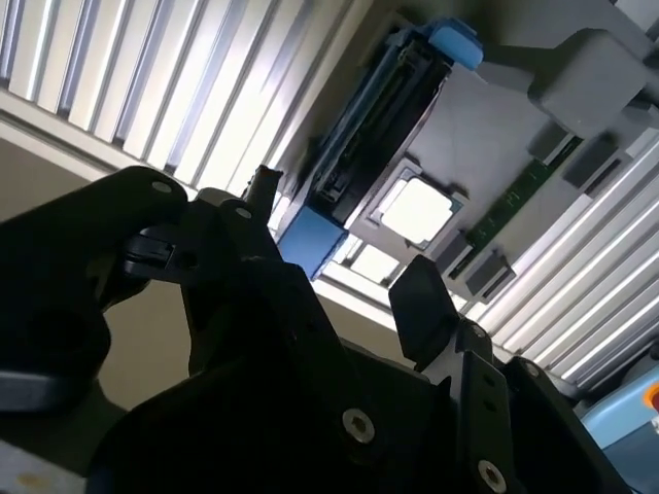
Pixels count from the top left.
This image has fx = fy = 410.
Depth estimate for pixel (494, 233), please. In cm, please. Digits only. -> 29.7
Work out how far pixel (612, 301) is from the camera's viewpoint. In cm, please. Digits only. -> 36.0
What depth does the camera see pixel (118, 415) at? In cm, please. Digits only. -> 6.2
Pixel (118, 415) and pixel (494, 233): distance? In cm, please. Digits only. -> 28.3
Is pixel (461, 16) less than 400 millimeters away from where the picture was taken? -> Yes.
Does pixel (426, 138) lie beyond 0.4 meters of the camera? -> No.
